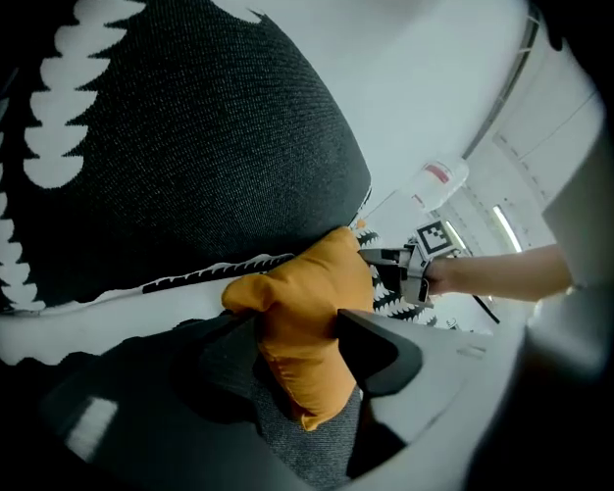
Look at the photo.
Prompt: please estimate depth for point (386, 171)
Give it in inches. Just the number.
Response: 21.1

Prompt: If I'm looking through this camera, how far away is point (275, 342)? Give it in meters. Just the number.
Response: 0.094

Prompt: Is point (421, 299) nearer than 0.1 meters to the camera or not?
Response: Nope.

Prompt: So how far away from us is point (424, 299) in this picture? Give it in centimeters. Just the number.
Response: 22.1

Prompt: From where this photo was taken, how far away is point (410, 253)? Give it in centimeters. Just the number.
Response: 25.2

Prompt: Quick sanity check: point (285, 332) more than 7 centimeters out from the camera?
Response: Yep.

